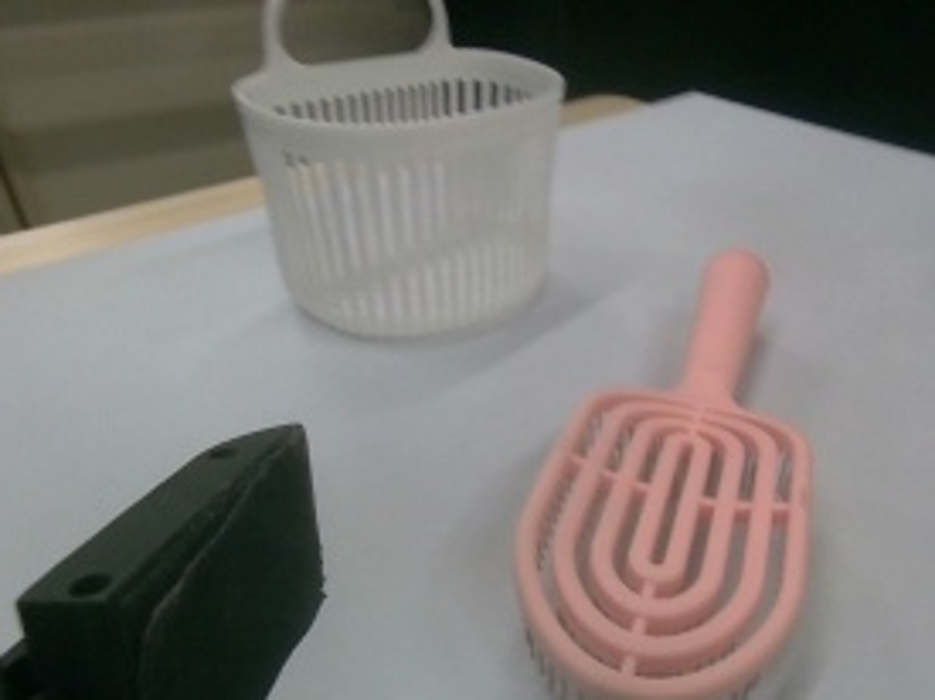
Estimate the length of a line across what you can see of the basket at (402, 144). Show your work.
Real size ≈ 11.7 cm
Edge pixels: (256, 168), (549, 168)
Apparent size = 549 - 256 = 293 px
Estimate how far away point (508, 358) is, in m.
0.314
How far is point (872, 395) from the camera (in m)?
0.310
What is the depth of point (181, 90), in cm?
139.2
